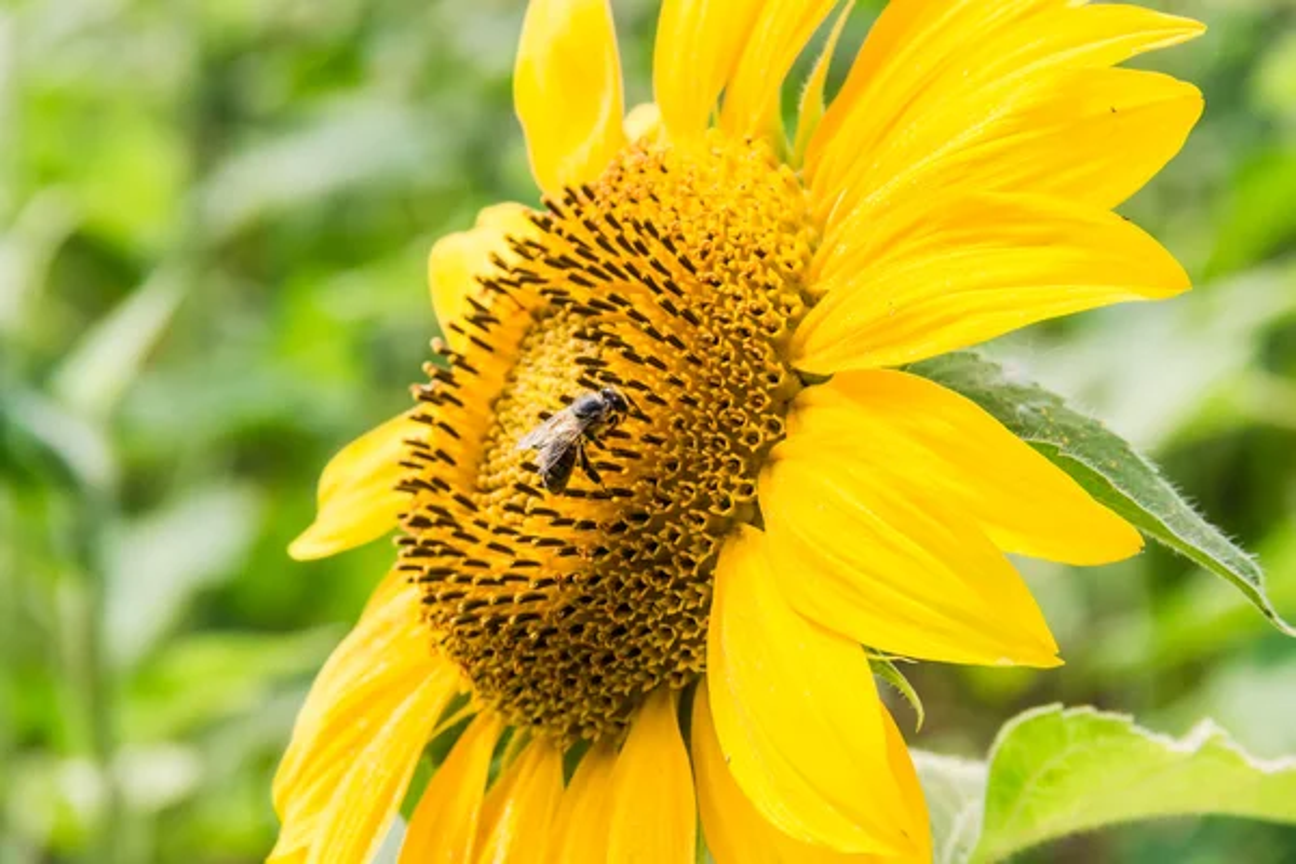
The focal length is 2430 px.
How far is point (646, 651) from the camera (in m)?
0.302
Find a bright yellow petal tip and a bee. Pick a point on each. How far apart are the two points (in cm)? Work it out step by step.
Bright yellow petal tip: at (359, 491), depth ≈ 35.5 cm
Bee: at (573, 435), depth ≈ 30.3 cm
Offset in the image plane ≈ 3.4 cm
Depth offset = 35.5 − 30.3 = 5.2 cm
Distance = √(offset in the image plane² + depth offset²) = √(3.4² + 5.2²) = 6.2 cm
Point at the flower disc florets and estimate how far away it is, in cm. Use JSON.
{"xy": [666, 469], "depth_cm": 30.4}
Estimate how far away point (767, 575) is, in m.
0.285
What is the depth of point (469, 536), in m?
0.320
